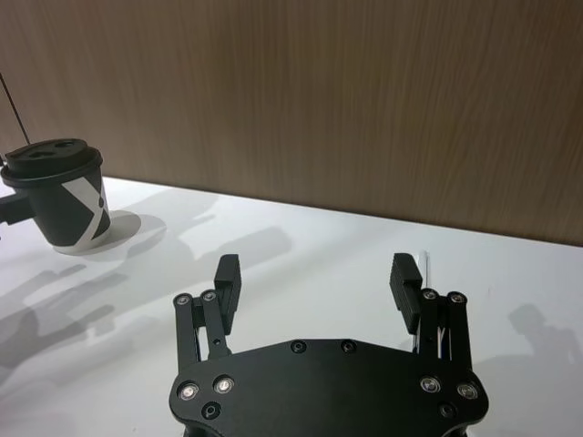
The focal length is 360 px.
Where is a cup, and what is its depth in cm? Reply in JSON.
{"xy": [53, 175], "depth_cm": 33.9}
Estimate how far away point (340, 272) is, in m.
0.361
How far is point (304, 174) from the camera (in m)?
0.439
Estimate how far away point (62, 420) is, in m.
0.240
